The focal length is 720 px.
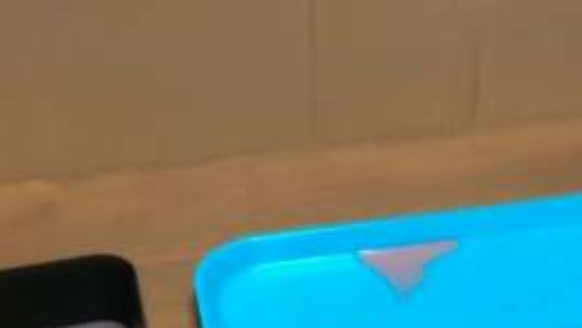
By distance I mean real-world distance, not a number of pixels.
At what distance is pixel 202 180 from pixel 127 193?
0.061 m

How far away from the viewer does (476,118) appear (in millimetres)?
666

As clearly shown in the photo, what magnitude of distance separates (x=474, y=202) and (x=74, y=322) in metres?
0.293

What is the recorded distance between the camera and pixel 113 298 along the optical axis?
1.300 ft

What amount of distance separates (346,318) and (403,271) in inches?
2.45

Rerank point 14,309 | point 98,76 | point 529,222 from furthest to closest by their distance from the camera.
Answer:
1. point 98,76
2. point 529,222
3. point 14,309

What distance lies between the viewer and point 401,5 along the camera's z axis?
613 millimetres

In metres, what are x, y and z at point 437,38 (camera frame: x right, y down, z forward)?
(0.118, -0.101, 0.630)

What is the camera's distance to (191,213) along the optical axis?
1.722ft

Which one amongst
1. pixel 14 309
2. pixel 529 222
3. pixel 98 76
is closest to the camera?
pixel 14 309

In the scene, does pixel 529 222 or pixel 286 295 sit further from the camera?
pixel 529 222

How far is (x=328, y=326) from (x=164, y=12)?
0.297 m

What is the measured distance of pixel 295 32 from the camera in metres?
0.599

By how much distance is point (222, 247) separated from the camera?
1.455 feet

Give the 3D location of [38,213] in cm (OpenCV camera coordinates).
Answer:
(-19.3, 3.8, 53.1)

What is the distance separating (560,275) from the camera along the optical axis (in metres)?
0.436

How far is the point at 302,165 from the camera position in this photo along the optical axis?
23.59 inches

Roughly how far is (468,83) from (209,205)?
260 millimetres

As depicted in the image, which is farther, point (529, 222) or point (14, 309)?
point (529, 222)

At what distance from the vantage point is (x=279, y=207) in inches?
20.84

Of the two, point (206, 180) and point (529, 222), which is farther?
point (206, 180)

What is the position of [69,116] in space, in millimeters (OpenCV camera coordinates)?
(-182, -39, 581)

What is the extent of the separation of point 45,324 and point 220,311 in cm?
10.0
